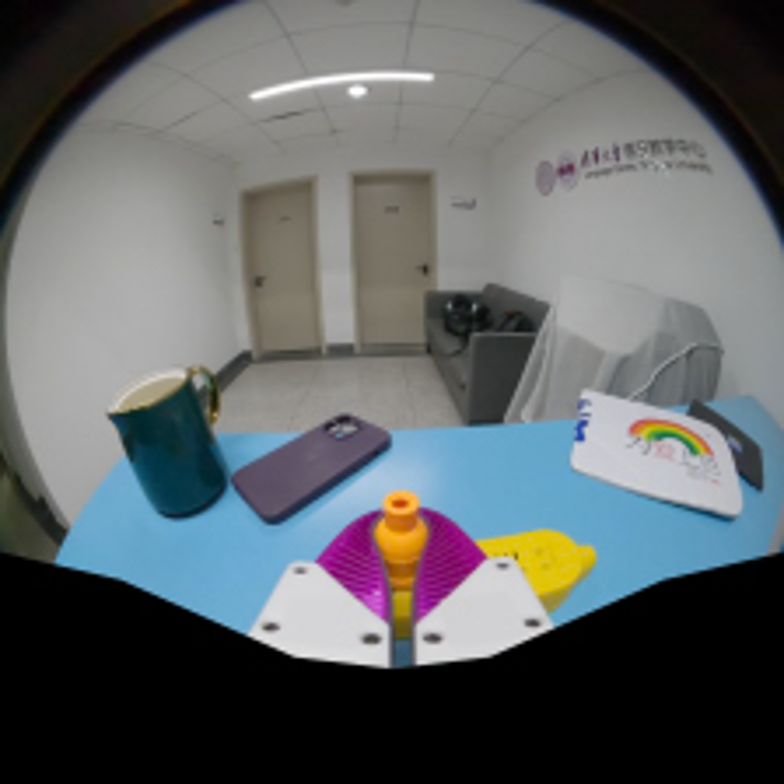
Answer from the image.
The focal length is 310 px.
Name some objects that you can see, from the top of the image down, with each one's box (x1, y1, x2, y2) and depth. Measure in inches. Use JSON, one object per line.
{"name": "gray sofa", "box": [424, 284, 550, 424], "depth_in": 66.0}
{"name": "black bag", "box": [444, 294, 494, 357], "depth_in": 99.9}
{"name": "black bag", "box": [494, 312, 536, 332], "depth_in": 80.7}
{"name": "dark green mug", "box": [108, 368, 228, 518], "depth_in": 7.8}
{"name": "purple smartphone", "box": [231, 413, 392, 522], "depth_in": 10.5}
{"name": "yellow plastic object", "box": [374, 490, 427, 592], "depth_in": 4.9}
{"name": "yellow plastic object", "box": [476, 528, 595, 612], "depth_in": 6.0}

